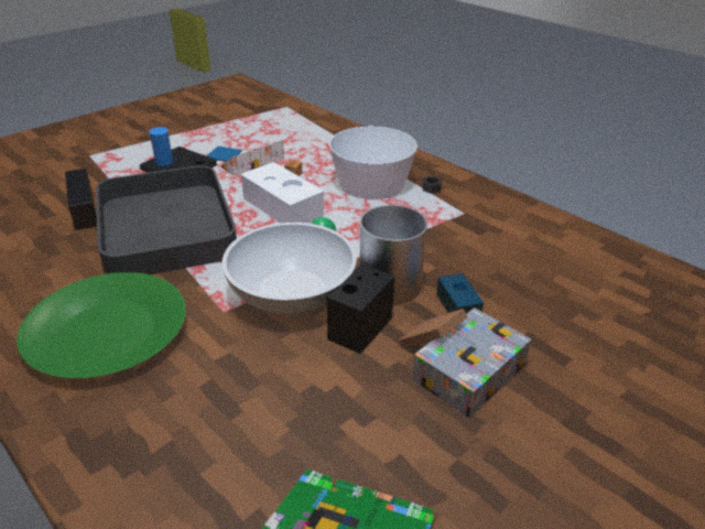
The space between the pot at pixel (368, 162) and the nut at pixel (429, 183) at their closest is 1.1 inches.
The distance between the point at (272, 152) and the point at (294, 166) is 3.1 inches.
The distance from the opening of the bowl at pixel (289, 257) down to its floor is 2.1 inches.
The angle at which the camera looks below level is 36°.
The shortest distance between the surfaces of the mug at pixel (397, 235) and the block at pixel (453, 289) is 0.9 inches.
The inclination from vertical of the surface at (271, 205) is 0°.
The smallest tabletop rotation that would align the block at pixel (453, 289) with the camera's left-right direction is 74°.
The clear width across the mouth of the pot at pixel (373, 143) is 5.8 inches.
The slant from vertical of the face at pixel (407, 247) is 0°.
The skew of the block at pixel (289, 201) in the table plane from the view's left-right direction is 48°.
